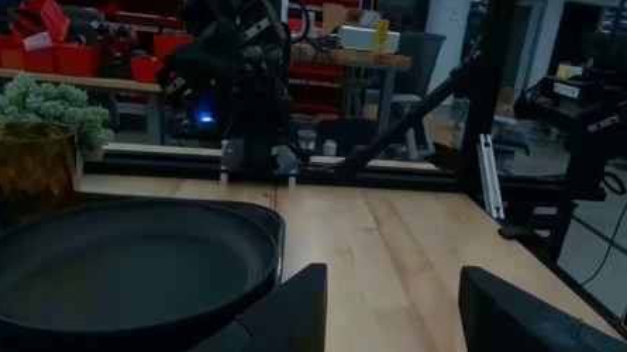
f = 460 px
(1) What's the distance to the plate at (119,271) from the camera position?
Solution: 0.44m
(2) Where along the depth axis is the spot at (491,251), counting from the camera?
Solution: 0.56m
(3) Any idea how far the spot at (455,209) is from the spot at (581,6)?
Solution: 5.01m
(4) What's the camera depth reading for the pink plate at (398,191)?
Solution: Not in the image
